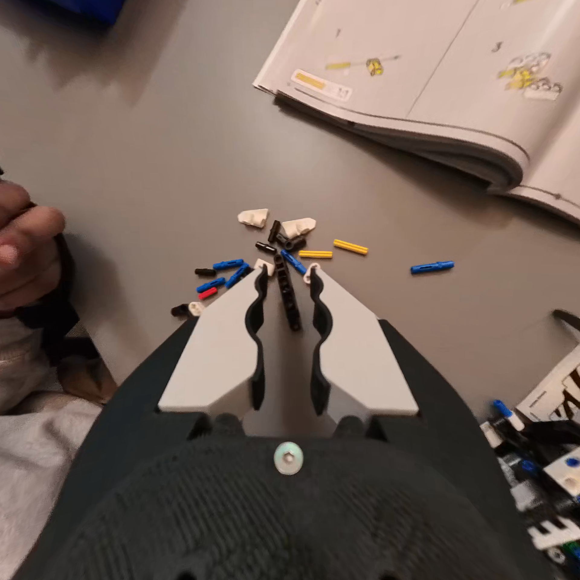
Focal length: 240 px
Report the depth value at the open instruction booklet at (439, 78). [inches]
5.5
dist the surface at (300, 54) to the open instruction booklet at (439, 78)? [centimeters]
9.7
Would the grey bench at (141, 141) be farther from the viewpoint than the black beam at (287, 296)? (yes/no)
yes
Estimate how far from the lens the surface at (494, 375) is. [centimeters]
14.7
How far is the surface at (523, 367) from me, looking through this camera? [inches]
5.7
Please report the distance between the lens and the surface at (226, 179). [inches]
7.6
